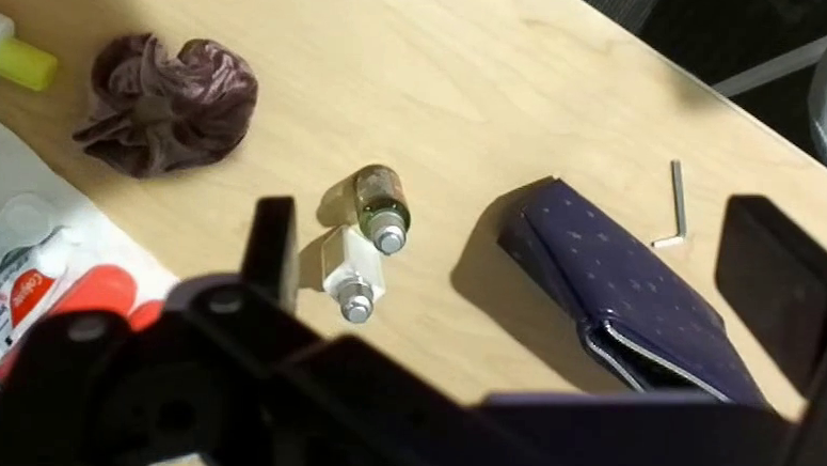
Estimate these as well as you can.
What does the purple cloth at [174, 106] measure across?
Around 8.8 cm
